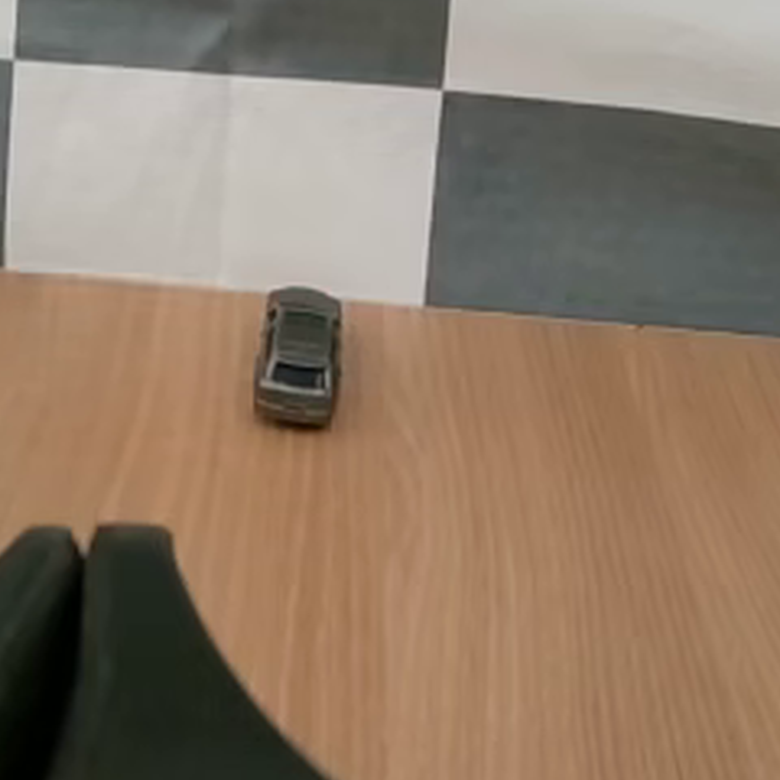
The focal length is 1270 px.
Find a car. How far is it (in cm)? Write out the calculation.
Location: (303, 320)
Edge pixels: (258, 355), (339, 355)
Apparent size = 339 - 258 = 81 px
Physical size ~ 2.5 cm
Distance from the camera = focal length * physical size / apparent size = 1270 * 2.5 / 81 = 39.2 cm
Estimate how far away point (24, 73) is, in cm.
46.5
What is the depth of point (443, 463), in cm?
38.4
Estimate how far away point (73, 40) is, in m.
0.462
